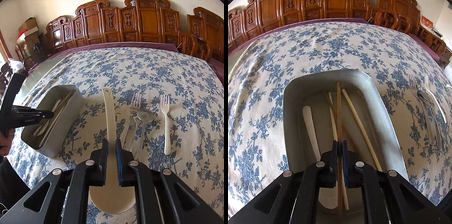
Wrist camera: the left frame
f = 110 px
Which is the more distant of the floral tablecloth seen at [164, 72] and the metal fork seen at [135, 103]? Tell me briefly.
The floral tablecloth.
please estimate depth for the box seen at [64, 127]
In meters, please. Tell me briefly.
About 0.238 metres.
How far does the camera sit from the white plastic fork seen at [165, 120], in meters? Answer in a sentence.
I'd say 0.225 metres.
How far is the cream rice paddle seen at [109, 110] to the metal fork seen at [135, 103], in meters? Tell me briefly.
Roughly 0.160 metres.
